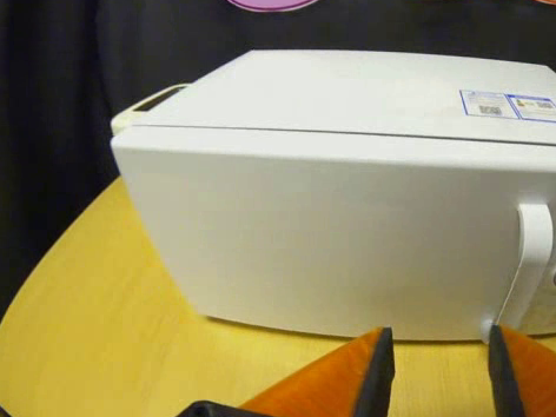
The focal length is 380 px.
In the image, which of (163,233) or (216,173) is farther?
(163,233)

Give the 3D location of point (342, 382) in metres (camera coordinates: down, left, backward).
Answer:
(0.066, -0.015, -0.114)

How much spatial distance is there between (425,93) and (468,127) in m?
0.075

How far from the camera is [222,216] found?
0.928 ft

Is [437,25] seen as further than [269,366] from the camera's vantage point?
Yes

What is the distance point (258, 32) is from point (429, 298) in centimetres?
63.1

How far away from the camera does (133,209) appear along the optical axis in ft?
2.138

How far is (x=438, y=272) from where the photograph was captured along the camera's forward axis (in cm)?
26.0

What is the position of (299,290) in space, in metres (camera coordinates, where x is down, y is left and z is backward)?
(0.078, -0.015, -0.319)

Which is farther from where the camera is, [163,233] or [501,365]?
[163,233]

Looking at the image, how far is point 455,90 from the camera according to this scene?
274 millimetres

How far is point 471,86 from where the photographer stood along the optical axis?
28.1 cm

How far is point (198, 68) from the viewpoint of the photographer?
0.761 meters

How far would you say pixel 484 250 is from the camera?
23.3cm

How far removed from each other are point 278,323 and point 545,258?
264 millimetres

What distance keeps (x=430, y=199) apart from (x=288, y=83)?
18.4cm

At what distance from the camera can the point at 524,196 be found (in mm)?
195

